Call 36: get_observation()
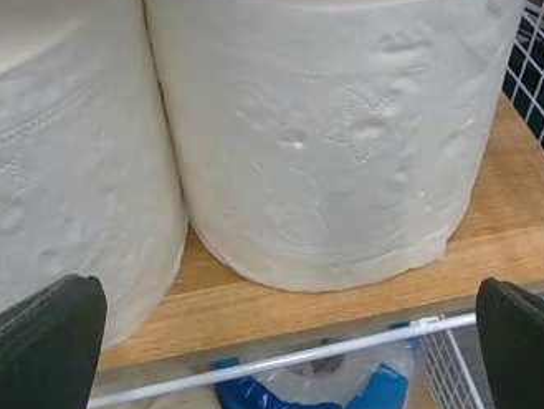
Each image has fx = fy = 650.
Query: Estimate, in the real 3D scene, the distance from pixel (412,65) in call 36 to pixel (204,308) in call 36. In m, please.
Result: 0.101 metres
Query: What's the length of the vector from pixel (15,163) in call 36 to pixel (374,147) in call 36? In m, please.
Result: 0.084 metres
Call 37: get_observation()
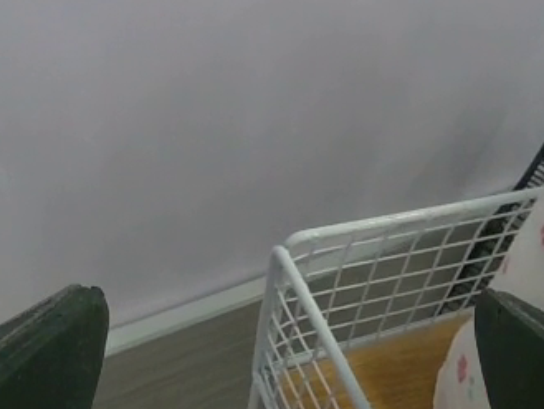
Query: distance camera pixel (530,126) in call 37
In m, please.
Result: 0.839 metres
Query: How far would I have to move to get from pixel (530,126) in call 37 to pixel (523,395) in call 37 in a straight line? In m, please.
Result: 0.794 metres
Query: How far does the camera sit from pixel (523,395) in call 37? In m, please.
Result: 0.114 metres
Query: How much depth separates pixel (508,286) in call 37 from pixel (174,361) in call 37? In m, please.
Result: 0.512 metres
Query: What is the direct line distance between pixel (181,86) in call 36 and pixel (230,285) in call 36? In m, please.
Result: 0.071 metres
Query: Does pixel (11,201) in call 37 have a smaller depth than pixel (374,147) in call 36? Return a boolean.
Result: false
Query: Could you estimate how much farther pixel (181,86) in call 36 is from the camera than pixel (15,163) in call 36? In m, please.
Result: 0.029 metres
